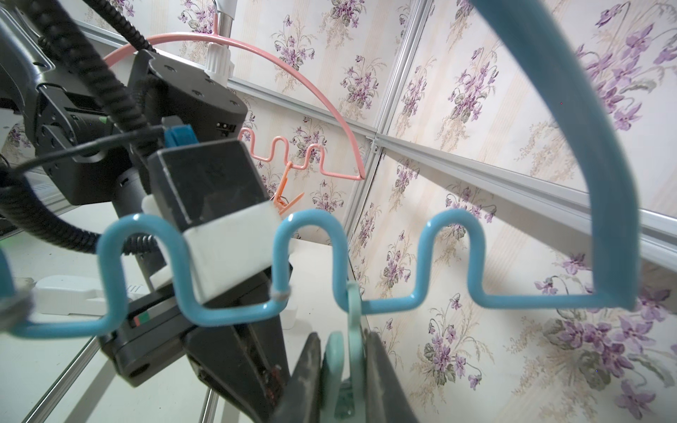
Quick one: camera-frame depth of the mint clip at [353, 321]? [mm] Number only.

79

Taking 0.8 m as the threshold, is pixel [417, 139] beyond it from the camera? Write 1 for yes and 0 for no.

0

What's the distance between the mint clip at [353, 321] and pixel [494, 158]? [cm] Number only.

38.8

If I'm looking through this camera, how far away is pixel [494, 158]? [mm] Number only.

368

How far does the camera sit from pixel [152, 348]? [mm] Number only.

109

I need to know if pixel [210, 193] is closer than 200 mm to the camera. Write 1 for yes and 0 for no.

1

